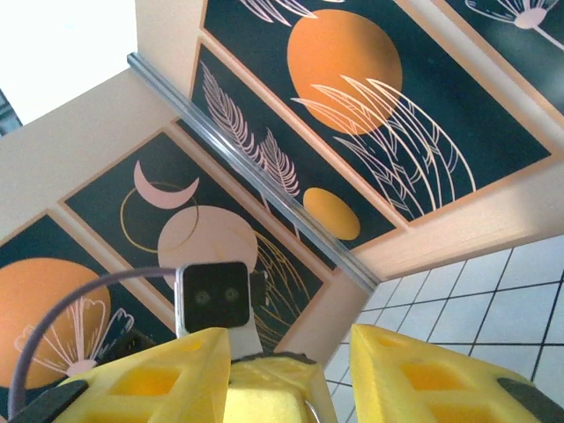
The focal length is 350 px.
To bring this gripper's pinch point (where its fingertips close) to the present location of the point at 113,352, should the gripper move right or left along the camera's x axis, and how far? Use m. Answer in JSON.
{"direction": "left", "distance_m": 0.120}

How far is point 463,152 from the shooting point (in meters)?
0.561

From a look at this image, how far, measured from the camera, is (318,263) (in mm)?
974

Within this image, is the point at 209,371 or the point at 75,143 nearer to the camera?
the point at 209,371

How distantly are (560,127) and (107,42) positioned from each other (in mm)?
1544

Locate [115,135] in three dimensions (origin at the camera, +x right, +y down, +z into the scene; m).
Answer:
(-0.433, -0.207, 0.898)

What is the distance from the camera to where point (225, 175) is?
3.175ft

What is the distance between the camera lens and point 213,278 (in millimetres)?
213

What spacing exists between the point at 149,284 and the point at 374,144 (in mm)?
590

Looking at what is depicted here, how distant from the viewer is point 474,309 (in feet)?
1.806

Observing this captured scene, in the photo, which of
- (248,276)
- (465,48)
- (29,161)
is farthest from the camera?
(29,161)

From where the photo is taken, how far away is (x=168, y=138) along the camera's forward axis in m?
0.946

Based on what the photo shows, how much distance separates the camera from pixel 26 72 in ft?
6.197

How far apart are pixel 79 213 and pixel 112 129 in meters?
0.240

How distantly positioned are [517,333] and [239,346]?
0.415 m

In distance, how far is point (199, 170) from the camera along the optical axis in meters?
0.948

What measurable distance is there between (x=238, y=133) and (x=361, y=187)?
368 mm

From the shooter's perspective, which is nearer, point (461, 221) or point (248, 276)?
point (248, 276)

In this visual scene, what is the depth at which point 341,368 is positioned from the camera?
0.757m

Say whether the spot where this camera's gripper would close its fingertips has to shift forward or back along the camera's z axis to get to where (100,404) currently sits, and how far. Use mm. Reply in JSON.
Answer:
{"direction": "back", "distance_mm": 35}

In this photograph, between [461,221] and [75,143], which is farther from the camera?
[75,143]

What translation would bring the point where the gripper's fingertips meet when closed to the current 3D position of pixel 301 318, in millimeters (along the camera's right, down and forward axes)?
(50, 234, 811)

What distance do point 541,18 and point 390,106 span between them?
228 millimetres

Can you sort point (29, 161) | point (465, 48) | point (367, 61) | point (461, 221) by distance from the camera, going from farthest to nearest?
point (29, 161), point (461, 221), point (367, 61), point (465, 48)

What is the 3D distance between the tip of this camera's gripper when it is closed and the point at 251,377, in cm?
7.7

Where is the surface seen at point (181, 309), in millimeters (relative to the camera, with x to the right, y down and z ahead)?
(-59, 56, 204)

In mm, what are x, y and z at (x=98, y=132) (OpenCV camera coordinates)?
(-470, -211, 885)
